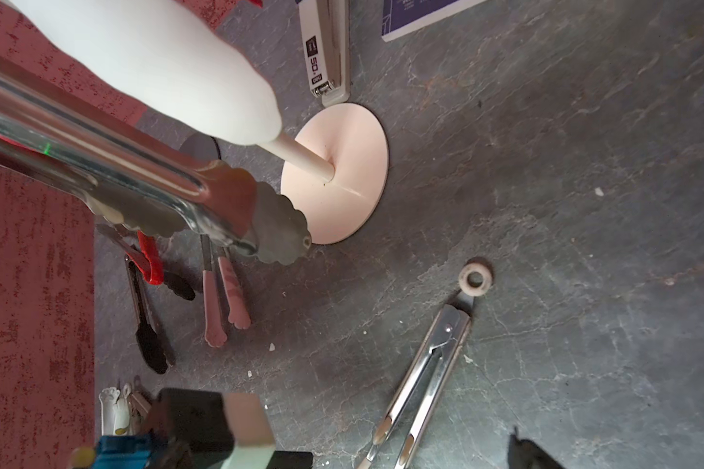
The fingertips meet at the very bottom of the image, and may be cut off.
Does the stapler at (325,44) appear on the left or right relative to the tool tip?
Easy: left.

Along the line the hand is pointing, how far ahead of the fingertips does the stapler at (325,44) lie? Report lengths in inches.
12.5 inches or so.

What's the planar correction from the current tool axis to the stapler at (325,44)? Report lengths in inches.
The gripper should go 0.9 inches to the left and 5.4 inches up.

